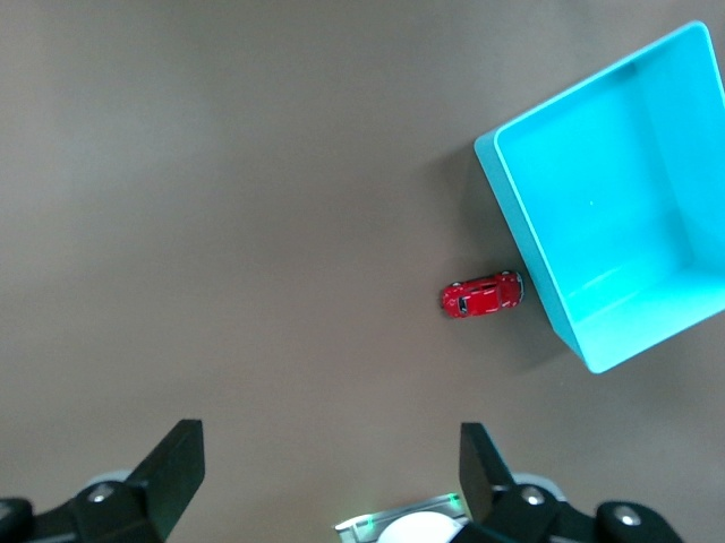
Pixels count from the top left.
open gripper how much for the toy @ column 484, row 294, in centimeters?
4.4cm
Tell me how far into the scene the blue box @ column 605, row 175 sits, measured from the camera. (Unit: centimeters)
53.7cm
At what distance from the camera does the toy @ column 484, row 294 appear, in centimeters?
52.5cm
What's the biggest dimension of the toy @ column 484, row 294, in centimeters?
10.3cm
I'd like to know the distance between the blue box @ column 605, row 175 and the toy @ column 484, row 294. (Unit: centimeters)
21.2cm
